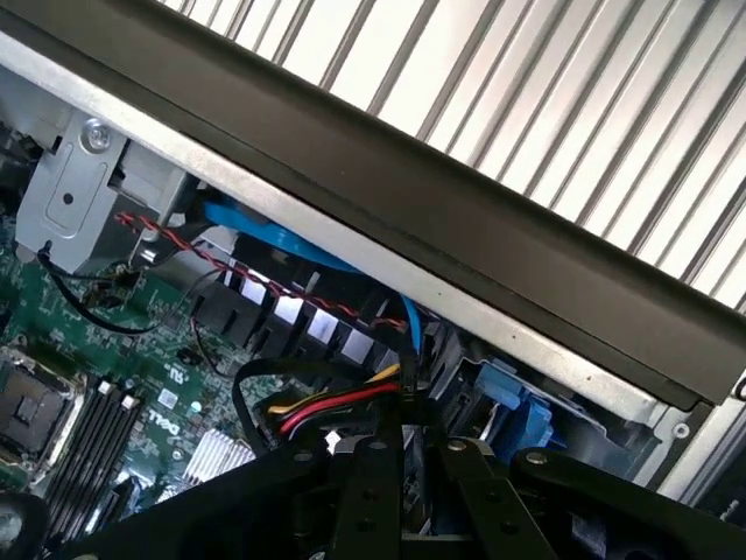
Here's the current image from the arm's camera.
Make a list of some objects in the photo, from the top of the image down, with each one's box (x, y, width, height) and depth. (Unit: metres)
1. ribbed metal panel: [164, 0, 582, 312]; 0.303 m
2. silver metal bracket: [16, 112, 116, 161]; 0.248 m
3. blue flat cable: [204, 202, 218, 153]; 0.181 m
4. green circuit board: [0, 246, 280, 262]; 0.339 m
5. black cable: [37, 252, 183, 84]; 0.272 m
6. blue plastic latch: [476, 363, 50, 48]; 0.170 m
7. black RAM slot: [45, 382, 94, 163]; 0.351 m
8. blue plastic latch: [492, 396, 62, 67]; 0.190 m
9. silver heat sink: [183, 429, 71, 56]; 0.331 m

